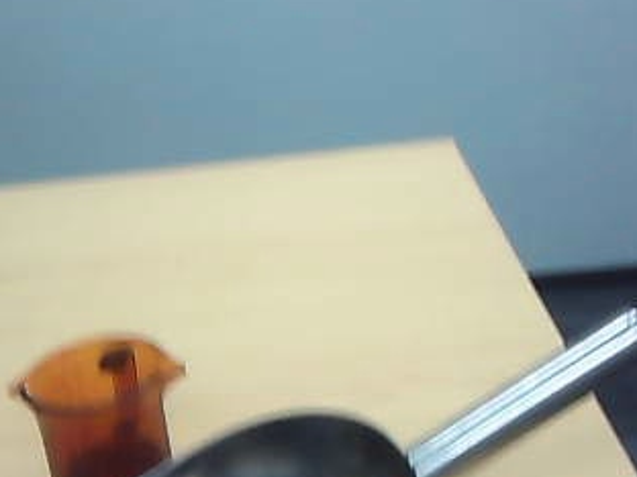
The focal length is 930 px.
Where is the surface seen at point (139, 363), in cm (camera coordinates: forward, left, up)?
(40.1, 7.7, -5.4)

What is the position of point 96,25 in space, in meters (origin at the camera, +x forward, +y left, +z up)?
(1.744, 0.420, 0.405)

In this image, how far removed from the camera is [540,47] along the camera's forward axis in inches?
73.32

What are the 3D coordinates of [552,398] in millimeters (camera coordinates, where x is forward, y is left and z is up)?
(327, -81, -56)

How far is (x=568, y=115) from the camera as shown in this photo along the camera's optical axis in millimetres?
1931

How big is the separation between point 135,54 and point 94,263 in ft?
3.98

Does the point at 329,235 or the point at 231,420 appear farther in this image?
the point at 329,235

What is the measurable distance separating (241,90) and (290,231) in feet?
3.98

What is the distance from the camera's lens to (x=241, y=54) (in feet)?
5.90

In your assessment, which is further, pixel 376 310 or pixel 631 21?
pixel 631 21

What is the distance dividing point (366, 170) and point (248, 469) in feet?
1.43

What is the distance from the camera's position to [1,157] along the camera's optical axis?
183.4 cm

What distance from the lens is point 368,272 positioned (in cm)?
58.7

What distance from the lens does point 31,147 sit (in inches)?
72.10

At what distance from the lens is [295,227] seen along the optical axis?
2.181ft

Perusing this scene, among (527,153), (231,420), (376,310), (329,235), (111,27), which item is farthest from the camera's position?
(527,153)

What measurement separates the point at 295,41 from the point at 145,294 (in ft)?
4.22

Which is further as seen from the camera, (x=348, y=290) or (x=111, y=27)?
(x=111, y=27)

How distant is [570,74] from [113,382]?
5.429ft

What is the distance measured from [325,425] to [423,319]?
19.1cm

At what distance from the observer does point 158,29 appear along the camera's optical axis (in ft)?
5.77

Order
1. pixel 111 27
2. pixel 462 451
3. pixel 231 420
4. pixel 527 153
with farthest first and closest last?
1. pixel 527 153
2. pixel 111 27
3. pixel 231 420
4. pixel 462 451

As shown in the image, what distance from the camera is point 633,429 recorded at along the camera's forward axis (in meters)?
1.69
